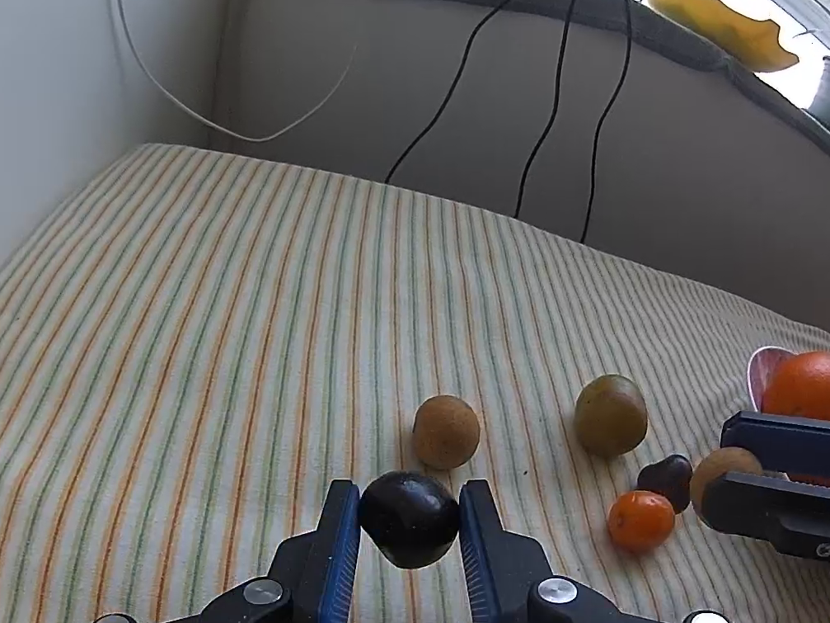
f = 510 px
If this photo were mirrored horizontally, which would appear on the right, the round brown fruit @ (609, 406) or the tan small fruit @ (444, 436)?
=> the tan small fruit
To crop away whatever lies beyond the round brown fruit @ (609, 406), on the side opposite the tan small fruit @ (444, 436), which edge of the image would you trim, left or right?
=> right
